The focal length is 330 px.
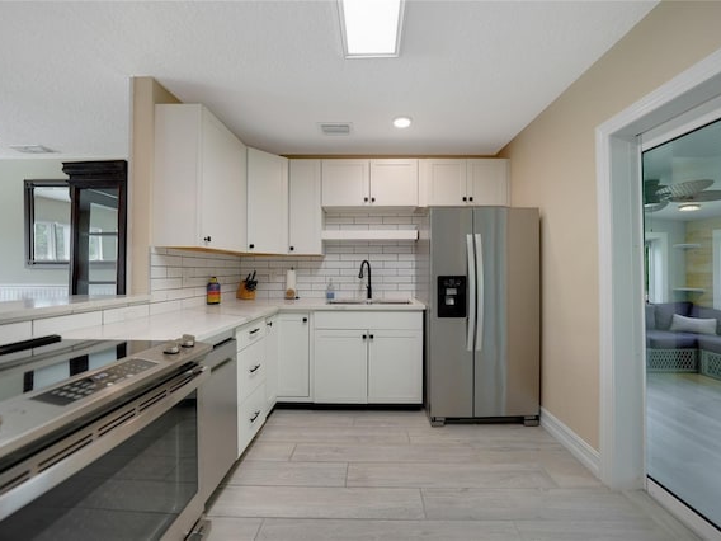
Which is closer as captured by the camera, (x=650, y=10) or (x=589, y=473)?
(x=650, y=10)

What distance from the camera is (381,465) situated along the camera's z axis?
6.69ft

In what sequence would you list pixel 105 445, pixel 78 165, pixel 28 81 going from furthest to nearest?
pixel 78 165 > pixel 28 81 > pixel 105 445

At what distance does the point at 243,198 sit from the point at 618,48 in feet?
8.88

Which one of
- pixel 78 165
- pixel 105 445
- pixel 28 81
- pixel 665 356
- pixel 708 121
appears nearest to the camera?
pixel 105 445

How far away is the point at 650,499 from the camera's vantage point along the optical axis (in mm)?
1724

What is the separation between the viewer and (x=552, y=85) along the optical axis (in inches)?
84.1

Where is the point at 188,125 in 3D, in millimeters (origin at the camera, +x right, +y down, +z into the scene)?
(-1103, -935, 2163)

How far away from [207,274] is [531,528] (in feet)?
9.01

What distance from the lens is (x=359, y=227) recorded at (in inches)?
137

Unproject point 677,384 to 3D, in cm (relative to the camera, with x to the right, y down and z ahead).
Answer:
(162, 58, 165)

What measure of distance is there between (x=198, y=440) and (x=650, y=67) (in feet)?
8.84

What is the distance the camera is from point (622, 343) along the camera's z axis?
1.81 metres

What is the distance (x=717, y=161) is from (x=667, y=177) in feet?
0.84

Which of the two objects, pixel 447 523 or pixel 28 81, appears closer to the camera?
pixel 447 523

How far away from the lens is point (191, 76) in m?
2.08

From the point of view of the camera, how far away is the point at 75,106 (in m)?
2.60

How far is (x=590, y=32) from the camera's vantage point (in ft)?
5.45

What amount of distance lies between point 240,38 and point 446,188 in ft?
6.85

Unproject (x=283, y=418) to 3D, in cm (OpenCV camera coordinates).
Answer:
(-62, 120, 270)

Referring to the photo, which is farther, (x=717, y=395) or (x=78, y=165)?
(x=78, y=165)

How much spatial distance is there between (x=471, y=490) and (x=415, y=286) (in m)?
1.88

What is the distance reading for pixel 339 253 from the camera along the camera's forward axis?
3.49m
